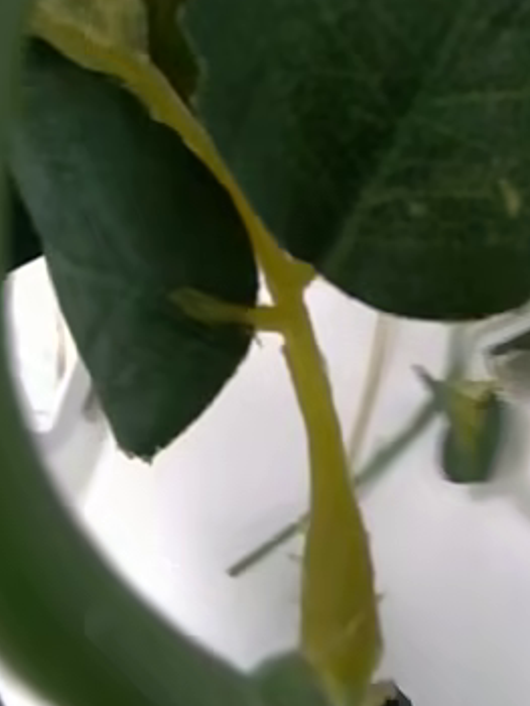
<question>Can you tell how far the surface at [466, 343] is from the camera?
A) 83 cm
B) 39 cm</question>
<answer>B) 39 cm</answer>
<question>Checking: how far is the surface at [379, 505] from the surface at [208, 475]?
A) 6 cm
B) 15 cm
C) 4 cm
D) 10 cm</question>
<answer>B) 15 cm</answer>
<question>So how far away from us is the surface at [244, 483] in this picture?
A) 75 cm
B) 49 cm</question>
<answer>B) 49 cm</answer>
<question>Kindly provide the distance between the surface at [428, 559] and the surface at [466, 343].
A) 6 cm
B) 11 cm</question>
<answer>B) 11 cm</answer>
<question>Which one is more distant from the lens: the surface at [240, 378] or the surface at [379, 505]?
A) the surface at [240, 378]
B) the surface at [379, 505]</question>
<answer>A) the surface at [240, 378]</answer>
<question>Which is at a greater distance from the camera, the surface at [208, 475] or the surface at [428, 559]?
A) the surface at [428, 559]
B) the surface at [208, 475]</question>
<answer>B) the surface at [208, 475]</answer>
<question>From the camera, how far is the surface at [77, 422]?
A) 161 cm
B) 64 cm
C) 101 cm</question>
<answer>B) 64 cm</answer>
